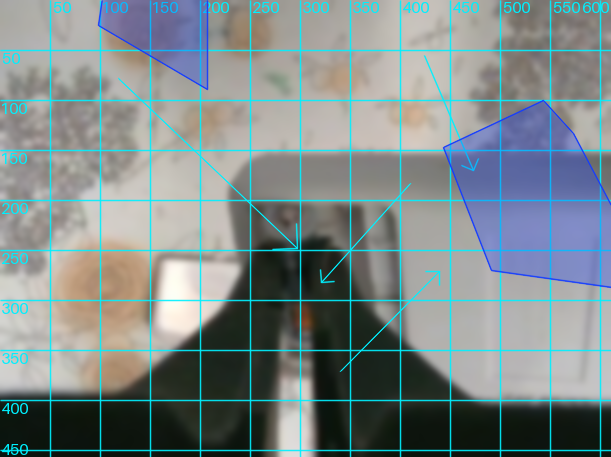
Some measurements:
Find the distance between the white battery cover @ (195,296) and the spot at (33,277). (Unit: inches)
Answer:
2.5
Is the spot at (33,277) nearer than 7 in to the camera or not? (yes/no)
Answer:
No.
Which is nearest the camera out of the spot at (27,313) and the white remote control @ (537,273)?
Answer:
white remote control @ (537,273)
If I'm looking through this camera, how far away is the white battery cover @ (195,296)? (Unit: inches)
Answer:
12.3
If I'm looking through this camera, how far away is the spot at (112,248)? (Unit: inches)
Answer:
11.8
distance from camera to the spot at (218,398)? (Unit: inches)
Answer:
3.1
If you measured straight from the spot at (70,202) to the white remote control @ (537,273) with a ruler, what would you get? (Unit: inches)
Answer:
8.0
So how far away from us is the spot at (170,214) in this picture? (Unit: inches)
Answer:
11.8
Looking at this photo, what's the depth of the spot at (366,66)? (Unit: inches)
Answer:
11.9
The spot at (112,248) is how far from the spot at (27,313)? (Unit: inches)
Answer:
1.6
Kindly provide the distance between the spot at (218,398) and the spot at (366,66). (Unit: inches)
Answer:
9.5
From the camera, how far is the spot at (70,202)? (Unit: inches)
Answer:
11.3
